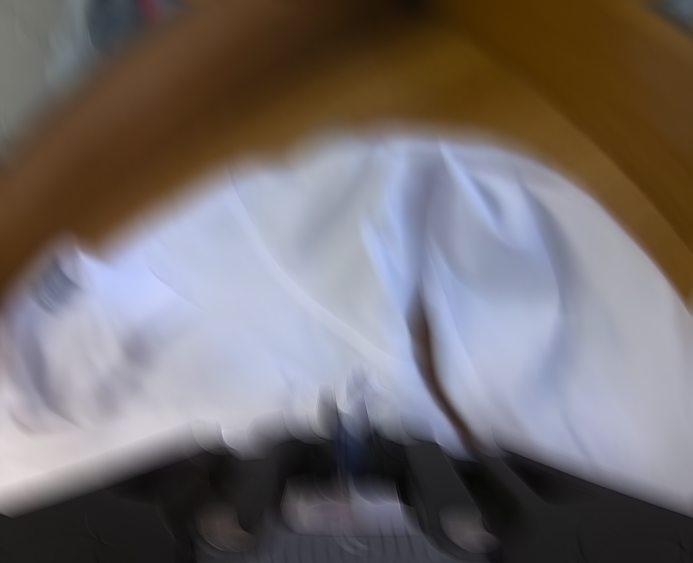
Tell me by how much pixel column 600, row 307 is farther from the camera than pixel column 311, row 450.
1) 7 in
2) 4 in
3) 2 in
2
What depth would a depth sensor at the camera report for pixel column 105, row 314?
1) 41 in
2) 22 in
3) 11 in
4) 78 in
3
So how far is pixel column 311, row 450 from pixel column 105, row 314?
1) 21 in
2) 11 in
2
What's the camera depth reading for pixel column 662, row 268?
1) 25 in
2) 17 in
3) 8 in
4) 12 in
3
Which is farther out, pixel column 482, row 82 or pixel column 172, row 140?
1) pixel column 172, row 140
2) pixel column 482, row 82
1
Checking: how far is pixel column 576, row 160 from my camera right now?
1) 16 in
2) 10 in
2
